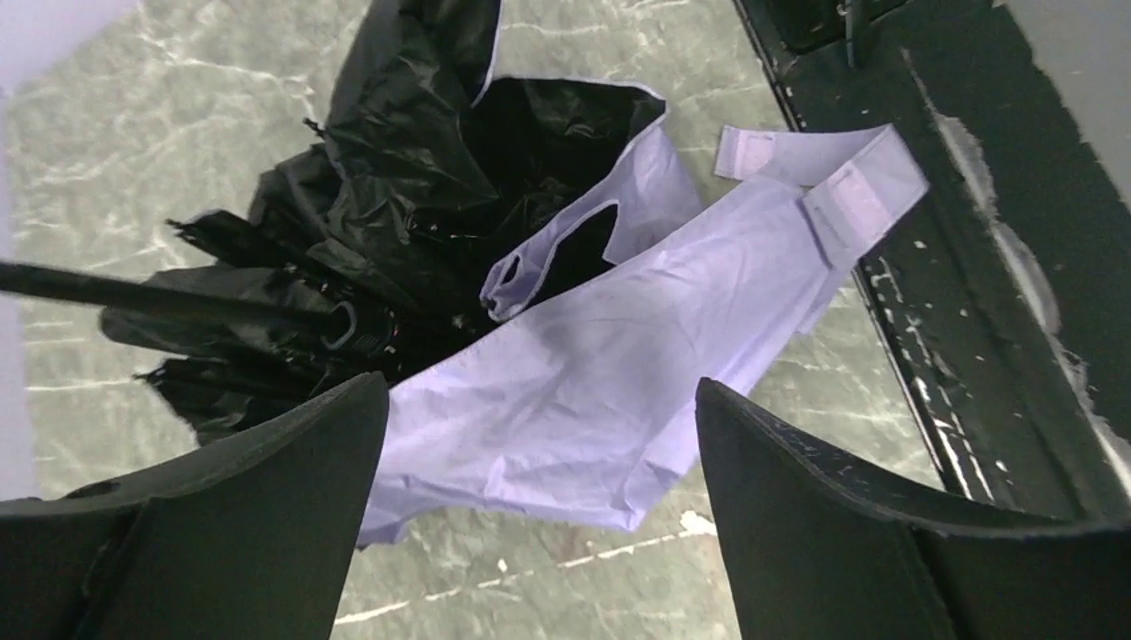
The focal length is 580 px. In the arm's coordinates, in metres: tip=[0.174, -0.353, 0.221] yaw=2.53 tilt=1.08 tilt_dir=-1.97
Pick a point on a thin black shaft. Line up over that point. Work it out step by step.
Thin black shaft: pixel (34, 280)
Going straight down, the gripper lands at: (616, 398)
Gap right in the picture ~ -0.121 m
Gap up in the picture ~ 0.026 m
Picture right, in the arm's axes = (cos(yaw), sin(yaw)) = (cos(2.53), sin(2.53)) = (-0.819, 0.574)
Picture up, in the arm's axes = (-sin(yaw), cos(yaw)) = (-0.574, -0.819)
Move = gap right * picture right + gap up * picture up = -0.121 * (-0.819, 0.574) + 0.026 * (-0.574, -0.819) = (0.084, -0.091) m
Target = tip + move = (0.174, -0.353) + (0.084, -0.091) = (0.258, -0.444) m
Distance to move = sqrt(0.084**2 + (-0.091)**2) = 0.124 m
Lined up already (within 0.02 m)? 0.124 >= 0.02, so no
